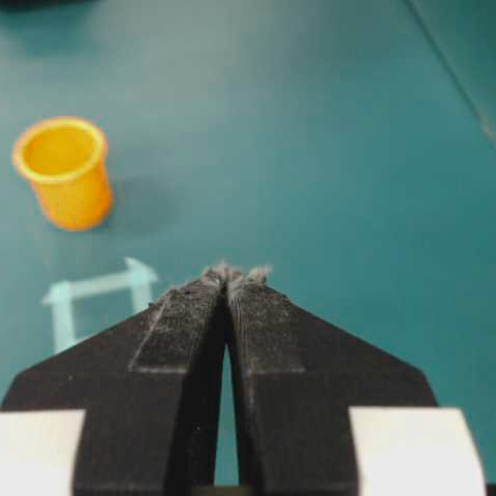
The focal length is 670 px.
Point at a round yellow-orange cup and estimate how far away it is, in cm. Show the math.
Pixel: (60, 154)
Opposite edges: (42, 121), (102, 220)
Apparent size = √((102 - 42)² + (220 - 121)²) = 116 px
Real size ≈ 8.2 cm
Depth = focal length · real size / apparent size = 670 · 8.2 / 116 = 47.4 cm
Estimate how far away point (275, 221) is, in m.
0.50
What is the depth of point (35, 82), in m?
0.58
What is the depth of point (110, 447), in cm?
7.7
